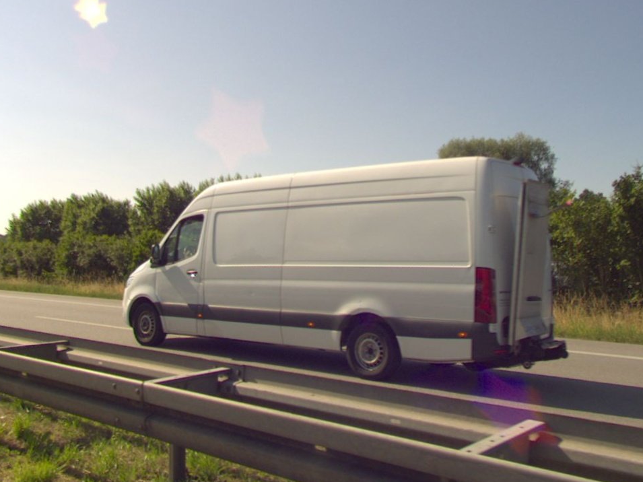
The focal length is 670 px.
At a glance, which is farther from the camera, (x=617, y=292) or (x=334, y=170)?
(x=334, y=170)

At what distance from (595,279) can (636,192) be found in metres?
0.87

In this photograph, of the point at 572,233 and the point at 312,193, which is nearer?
the point at 572,233

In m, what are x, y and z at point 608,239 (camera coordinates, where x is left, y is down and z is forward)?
(-2.68, -0.01, 6.47)

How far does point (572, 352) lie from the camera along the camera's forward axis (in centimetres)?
658

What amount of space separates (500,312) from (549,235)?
2.92 feet

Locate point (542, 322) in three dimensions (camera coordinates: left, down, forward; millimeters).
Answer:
(-2153, 775, 6726)

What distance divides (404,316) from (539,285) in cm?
156

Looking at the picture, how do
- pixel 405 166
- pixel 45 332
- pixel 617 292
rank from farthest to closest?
1. pixel 45 332
2. pixel 405 166
3. pixel 617 292

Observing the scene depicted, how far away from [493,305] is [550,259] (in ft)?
2.41

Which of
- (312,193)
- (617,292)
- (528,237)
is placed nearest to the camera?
(617,292)

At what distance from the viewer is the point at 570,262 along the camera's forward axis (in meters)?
6.64

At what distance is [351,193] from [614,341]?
3403 mm

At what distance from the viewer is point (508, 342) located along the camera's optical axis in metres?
6.90

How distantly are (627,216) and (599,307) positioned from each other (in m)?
0.86

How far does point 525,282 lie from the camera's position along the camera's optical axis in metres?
6.89

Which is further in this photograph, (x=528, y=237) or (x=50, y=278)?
(x=50, y=278)

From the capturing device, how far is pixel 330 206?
8.50 metres

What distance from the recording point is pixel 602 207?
6.57m

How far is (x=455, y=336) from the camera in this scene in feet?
23.9

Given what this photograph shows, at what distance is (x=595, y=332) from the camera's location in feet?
21.3

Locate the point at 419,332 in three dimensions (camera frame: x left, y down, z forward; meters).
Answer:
(-1.08, 0.99, 7.58)

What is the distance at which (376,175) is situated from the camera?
8.22 meters
